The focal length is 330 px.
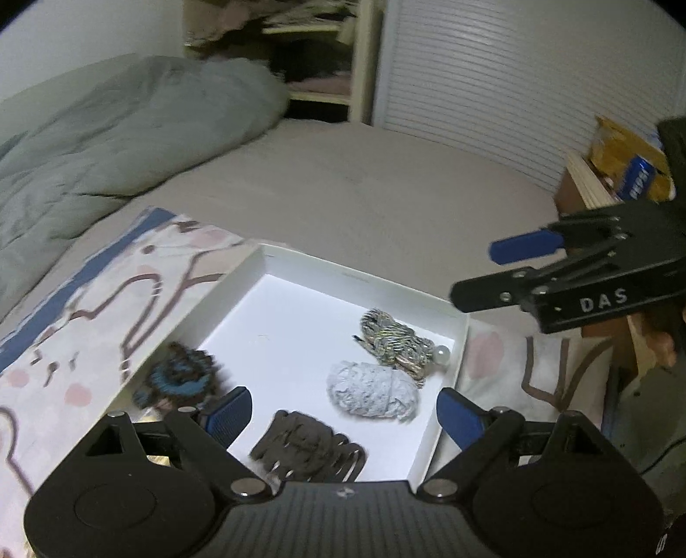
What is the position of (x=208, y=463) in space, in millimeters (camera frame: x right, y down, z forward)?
(-33, 43, 64)

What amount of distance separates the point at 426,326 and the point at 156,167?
0.695 metres

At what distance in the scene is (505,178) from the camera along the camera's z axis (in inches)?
31.60

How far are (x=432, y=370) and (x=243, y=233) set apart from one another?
1.238 feet

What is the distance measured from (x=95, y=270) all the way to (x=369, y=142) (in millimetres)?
747

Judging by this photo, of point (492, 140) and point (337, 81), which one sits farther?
point (337, 81)

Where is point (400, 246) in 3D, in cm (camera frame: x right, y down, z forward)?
(9.4, -5.4, 53.0)

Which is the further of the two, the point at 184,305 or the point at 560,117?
the point at 560,117

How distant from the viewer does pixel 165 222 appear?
0.502 m

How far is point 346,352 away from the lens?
13.56 inches

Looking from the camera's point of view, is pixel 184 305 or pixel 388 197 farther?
pixel 388 197

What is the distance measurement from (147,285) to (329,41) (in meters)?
1.135

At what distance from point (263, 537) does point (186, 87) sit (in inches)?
44.25

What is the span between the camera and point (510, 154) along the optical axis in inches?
33.02

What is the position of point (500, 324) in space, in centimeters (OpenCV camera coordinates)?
(21.1, 5.7, 39.9)

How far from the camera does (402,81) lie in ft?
2.861

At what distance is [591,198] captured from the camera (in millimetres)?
464

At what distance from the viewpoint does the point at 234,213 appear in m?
0.585

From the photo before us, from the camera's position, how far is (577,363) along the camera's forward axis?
0.265 metres

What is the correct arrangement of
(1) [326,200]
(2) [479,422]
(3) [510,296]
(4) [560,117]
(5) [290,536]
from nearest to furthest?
1. (5) [290,536]
2. (2) [479,422]
3. (3) [510,296]
4. (1) [326,200]
5. (4) [560,117]

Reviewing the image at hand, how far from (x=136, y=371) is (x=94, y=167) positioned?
0.568 m

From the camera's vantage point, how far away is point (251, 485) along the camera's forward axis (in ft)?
0.186

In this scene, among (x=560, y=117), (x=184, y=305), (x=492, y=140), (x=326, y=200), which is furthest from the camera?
(x=492, y=140)
